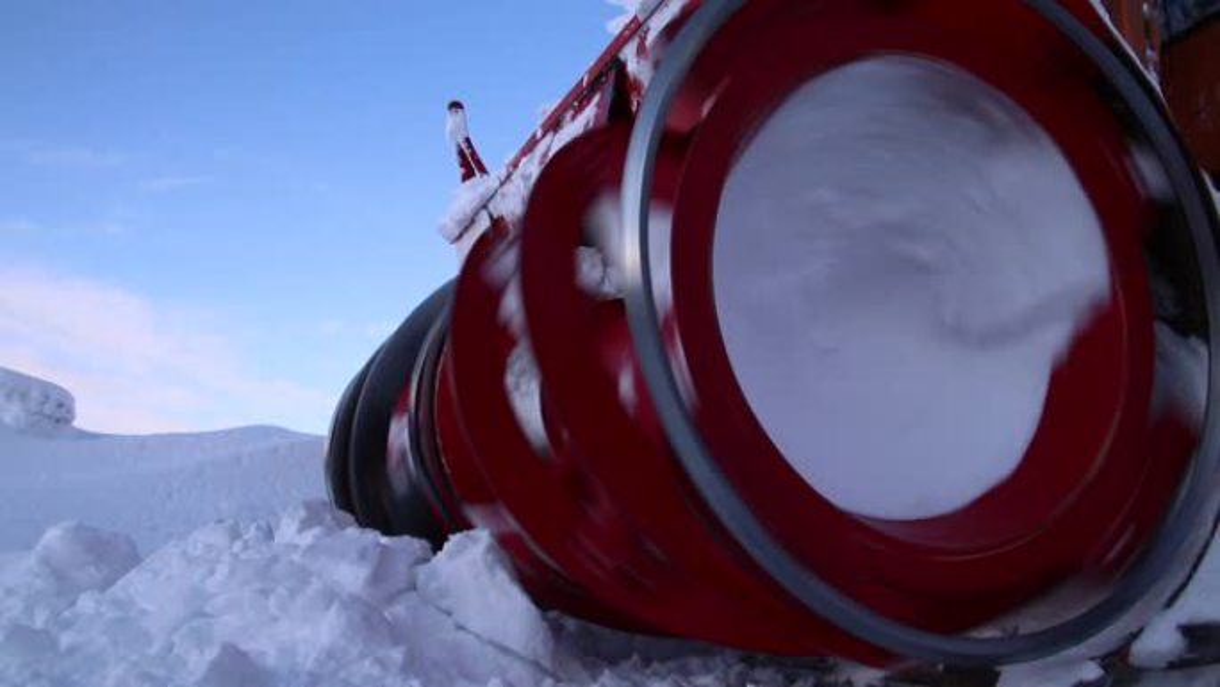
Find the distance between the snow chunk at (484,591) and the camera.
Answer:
About 292 cm.
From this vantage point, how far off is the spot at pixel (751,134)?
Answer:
About 267 cm.
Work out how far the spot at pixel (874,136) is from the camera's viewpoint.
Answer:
About 277 cm.
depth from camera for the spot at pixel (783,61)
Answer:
About 268 cm.
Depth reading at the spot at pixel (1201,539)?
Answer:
About 277 cm.
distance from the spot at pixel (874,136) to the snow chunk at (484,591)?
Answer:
About 102 cm.
